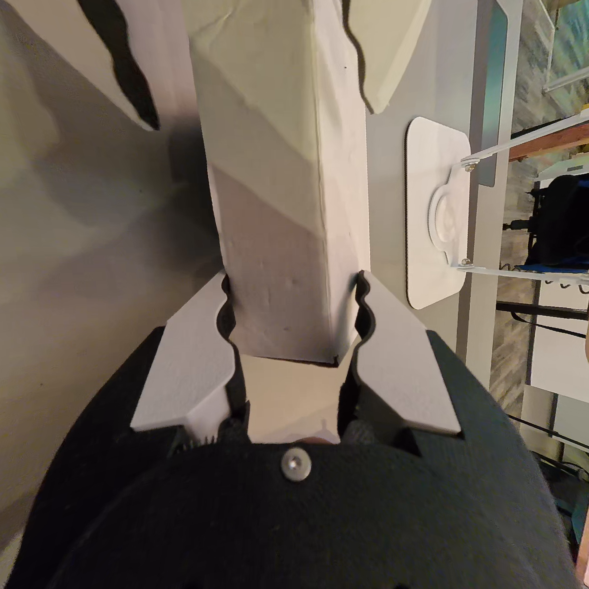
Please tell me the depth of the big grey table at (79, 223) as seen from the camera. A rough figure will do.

12 cm

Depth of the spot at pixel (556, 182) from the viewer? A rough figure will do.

146 cm

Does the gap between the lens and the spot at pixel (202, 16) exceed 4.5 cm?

yes

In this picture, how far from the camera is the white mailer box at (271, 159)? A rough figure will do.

9 cm

